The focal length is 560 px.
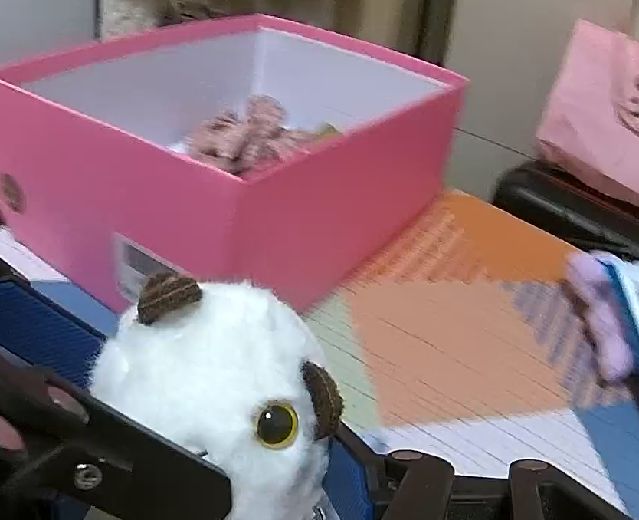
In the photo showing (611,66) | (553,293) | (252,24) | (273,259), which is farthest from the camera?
(611,66)

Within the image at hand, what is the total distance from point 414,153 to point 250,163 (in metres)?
0.129

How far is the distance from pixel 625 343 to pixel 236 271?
0.808 feet

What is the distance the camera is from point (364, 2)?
124.6 centimetres

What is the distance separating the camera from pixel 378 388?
28.9cm

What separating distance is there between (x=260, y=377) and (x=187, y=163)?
124mm

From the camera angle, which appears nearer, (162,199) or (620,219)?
(162,199)

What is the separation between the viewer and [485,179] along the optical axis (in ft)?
3.802

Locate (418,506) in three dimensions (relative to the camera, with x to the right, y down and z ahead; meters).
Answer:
(0.016, 0.037, 0.081)

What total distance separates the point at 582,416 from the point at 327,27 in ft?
3.879

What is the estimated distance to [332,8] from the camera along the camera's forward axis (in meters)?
1.261

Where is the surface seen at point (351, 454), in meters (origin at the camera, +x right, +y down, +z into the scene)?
(0.007, 0.039, 0.112)

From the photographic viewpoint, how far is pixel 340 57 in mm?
469

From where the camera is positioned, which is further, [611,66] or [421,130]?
[611,66]

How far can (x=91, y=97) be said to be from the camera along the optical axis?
0.367 metres

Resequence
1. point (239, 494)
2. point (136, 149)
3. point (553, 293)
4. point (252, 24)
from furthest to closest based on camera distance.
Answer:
point (252, 24) > point (553, 293) > point (136, 149) > point (239, 494)

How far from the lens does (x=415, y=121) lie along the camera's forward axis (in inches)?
13.65

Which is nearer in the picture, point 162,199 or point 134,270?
point 162,199

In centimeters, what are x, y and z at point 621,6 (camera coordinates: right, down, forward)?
(57.6, -46.3, 86.8)

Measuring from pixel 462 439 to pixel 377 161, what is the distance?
6.15 inches

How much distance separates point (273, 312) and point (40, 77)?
0.288 meters

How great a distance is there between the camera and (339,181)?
0.284 m

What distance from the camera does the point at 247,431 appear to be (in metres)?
0.109
